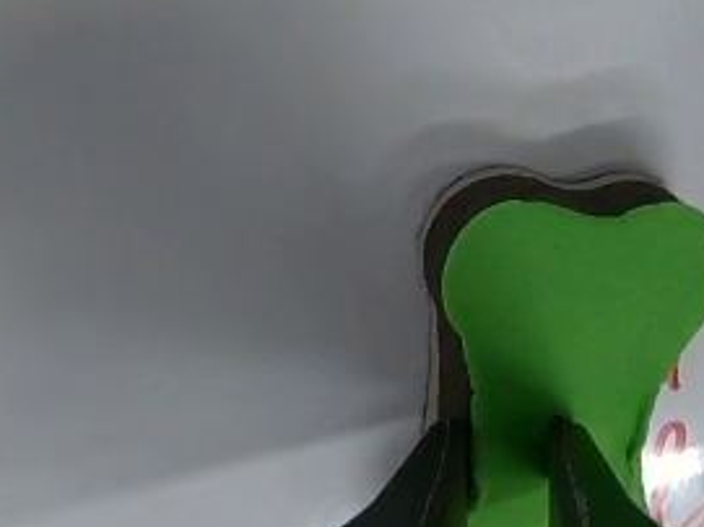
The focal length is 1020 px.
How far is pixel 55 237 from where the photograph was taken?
13.7 cm

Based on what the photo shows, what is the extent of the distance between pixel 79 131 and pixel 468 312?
56mm

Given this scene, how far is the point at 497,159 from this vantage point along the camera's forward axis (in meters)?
0.137

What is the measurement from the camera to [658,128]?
13.8 centimetres

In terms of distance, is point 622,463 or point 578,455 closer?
point 578,455

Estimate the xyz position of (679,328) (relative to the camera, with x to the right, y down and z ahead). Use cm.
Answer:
(5.0, 1.0, 14.8)

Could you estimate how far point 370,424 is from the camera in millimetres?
153

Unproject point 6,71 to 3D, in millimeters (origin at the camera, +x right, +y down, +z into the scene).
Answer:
(-41, -22, 129)

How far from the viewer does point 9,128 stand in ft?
0.430

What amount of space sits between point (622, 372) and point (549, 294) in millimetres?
19

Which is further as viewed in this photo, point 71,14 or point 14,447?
point 14,447

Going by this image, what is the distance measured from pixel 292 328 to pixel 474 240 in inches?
1.13

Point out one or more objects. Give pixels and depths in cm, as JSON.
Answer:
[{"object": "board", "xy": [71, 131], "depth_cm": 13.2}, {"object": "eraser", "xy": [578, 307], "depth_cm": 14.3}]

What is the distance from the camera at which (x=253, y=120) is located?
0.435 feet

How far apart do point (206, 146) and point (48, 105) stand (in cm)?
1.9

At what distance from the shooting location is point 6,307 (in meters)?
0.140

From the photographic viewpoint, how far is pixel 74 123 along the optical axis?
132 millimetres
